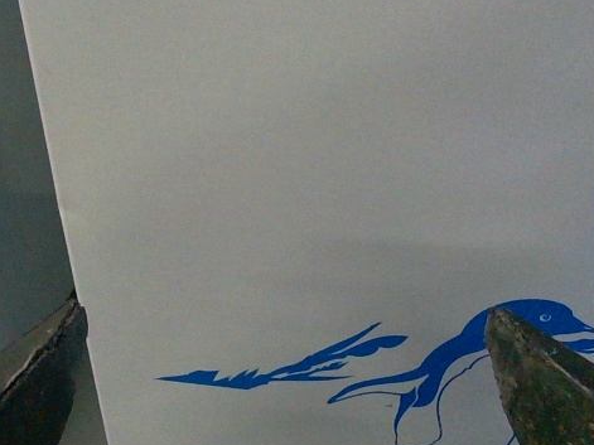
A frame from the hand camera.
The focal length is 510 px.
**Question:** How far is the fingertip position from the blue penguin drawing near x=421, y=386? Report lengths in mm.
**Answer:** 143 mm

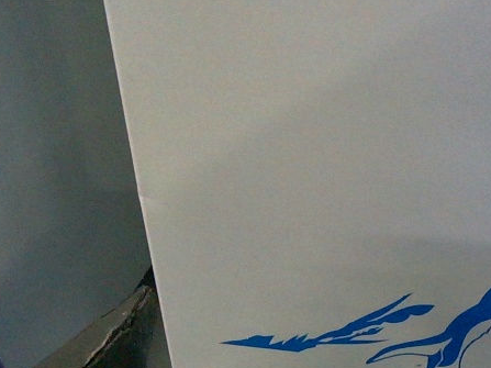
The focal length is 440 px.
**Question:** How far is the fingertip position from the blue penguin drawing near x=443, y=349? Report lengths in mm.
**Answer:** 142 mm

